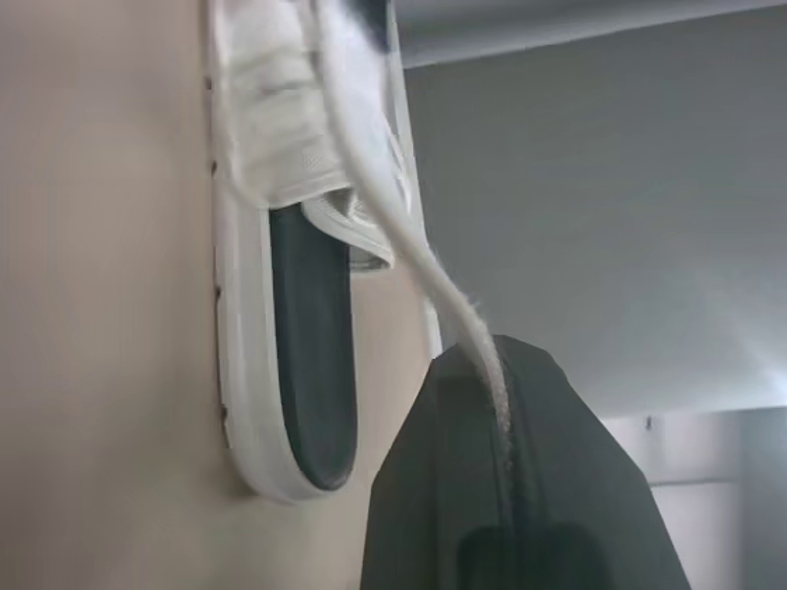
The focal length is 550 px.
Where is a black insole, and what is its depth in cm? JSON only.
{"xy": [310, 262], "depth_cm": 24.9}
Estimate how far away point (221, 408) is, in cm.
21.0
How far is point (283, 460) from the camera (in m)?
0.206
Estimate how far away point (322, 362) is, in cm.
24.8
